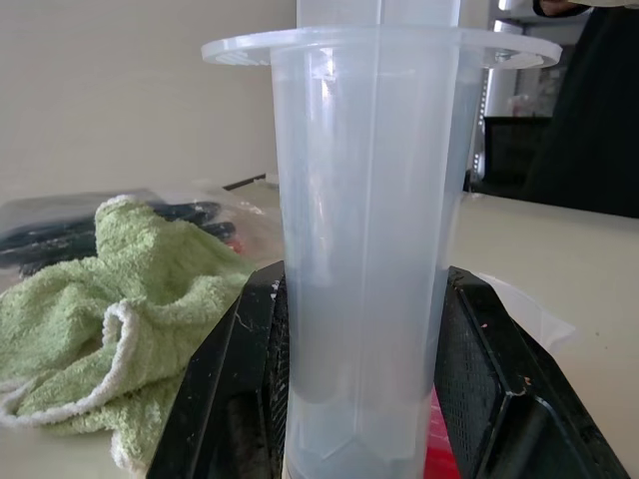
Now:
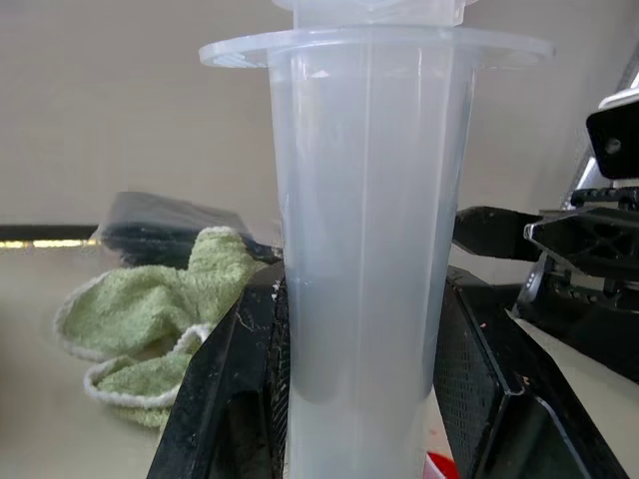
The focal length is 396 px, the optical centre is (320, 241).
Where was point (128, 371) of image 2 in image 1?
[49, 383]
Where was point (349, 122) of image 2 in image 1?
moved
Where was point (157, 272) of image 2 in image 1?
[58, 271]
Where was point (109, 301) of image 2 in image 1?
[16, 322]
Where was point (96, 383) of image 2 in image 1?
[15, 411]
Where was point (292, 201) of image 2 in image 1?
moved
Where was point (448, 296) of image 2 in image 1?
on the gripper
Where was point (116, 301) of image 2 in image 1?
[24, 319]
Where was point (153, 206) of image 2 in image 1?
[41, 207]
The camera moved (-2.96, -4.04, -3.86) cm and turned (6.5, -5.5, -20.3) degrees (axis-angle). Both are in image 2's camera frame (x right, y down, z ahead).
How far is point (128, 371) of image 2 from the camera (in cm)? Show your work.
Same point in image 1: (49, 383)
Lens distortion: small
Corrected for the turn = (49, 383) rotated by (-6.5, 5.5, 20.3) degrees = (55, 329)
Parallax in x = 55 - 128 = -73 px
Pixels from centre = 55 - 320 = -265 px
Depth = (focal length * move right - pixels from centre * move ahead) / parallax = (396 * (-2.96) - (-265) * (-3.86)) / (-73) = (-1172.16 - 1022.9) / (-73) = -2195.06 / (-73) = 30.1 cm
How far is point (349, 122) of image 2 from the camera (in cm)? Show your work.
Same point in image 1: it moved, so can't triangulate
Depth: about 6.5 cm
